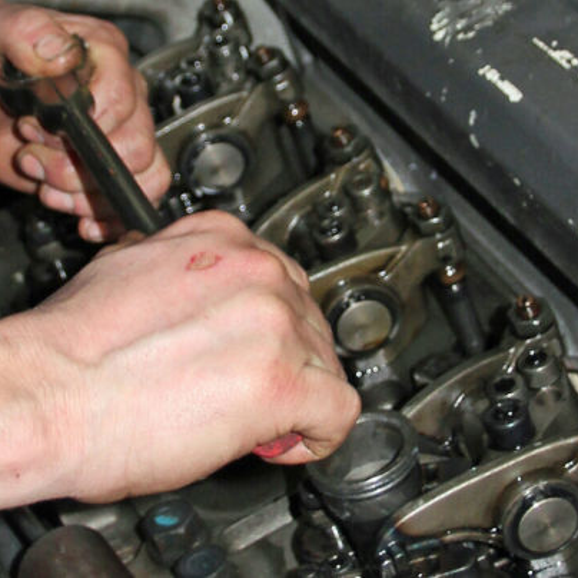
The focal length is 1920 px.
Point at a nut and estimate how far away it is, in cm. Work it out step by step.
Pixel: (170, 530)
Opposite edges: (150, 555), (190, 505)
Size in pixels = sqrt((190 - 150)^2 + (555 - 505)^2) = 64 px
Physical size ≈ 2.8 cm
Distance from the camera = focal length * physical size / size in pixels = 1920 * 2.8 / 64 = 84.0 cm
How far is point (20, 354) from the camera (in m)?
0.692
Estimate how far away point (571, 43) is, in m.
0.844
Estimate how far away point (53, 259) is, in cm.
101.6
